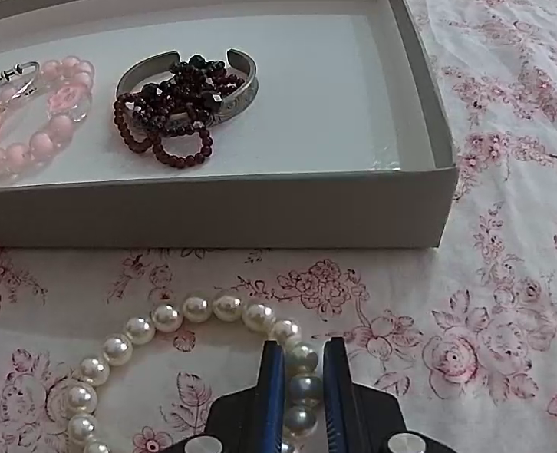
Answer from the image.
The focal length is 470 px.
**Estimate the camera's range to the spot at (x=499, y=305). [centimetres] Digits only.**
13.4

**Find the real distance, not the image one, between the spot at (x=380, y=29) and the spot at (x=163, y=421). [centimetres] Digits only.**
22.3

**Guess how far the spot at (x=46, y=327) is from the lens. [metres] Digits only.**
0.143

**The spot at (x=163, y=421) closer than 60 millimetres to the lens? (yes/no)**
No.

